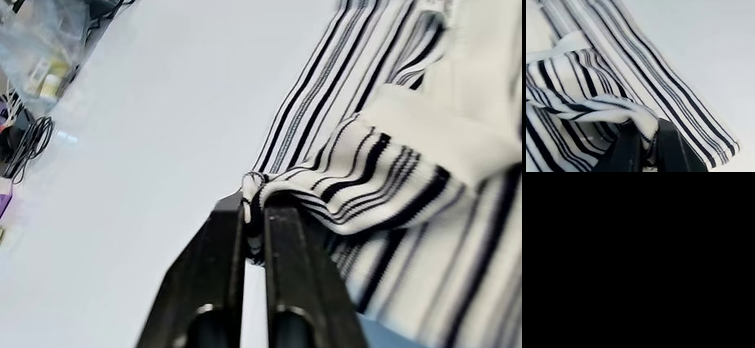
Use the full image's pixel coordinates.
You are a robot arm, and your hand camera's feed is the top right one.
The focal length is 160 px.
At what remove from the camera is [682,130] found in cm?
12.0

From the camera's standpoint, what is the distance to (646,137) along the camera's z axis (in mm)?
69

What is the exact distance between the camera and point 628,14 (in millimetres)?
176

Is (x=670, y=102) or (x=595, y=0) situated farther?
(x=595, y=0)

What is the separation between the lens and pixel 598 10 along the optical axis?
0.176m

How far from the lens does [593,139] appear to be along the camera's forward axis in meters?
0.093

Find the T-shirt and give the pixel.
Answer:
(577, 109)

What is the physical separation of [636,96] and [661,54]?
4.9cm

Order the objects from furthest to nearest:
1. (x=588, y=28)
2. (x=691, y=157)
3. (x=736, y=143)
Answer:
1. (x=588, y=28)
2. (x=736, y=143)
3. (x=691, y=157)

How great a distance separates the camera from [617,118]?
81 millimetres

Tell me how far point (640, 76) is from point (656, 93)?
0.066 ft

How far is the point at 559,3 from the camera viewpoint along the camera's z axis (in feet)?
0.583

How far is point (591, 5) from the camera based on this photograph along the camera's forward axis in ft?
0.586

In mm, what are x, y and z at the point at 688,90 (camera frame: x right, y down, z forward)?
(41, 4, 139)

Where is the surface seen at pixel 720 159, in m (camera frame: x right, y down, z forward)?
(0.061, 0.055, 0.112)

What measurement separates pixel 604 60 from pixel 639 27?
0.052 m

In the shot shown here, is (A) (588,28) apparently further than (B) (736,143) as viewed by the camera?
Yes

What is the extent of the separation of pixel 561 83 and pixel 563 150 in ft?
0.136
